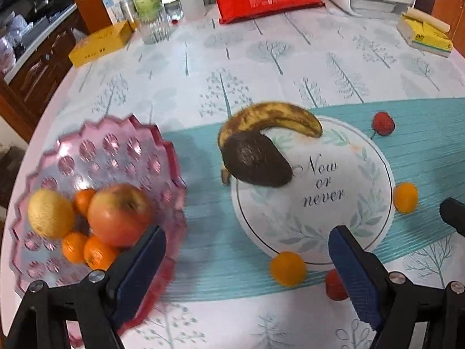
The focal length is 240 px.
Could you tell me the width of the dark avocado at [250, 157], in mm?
Approx. 71 mm.
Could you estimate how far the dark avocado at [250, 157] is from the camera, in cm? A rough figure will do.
Approx. 24 cm.
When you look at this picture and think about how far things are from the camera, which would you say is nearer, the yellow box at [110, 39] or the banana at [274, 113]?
The banana.
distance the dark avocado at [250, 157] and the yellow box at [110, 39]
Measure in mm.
Approx. 550 mm.
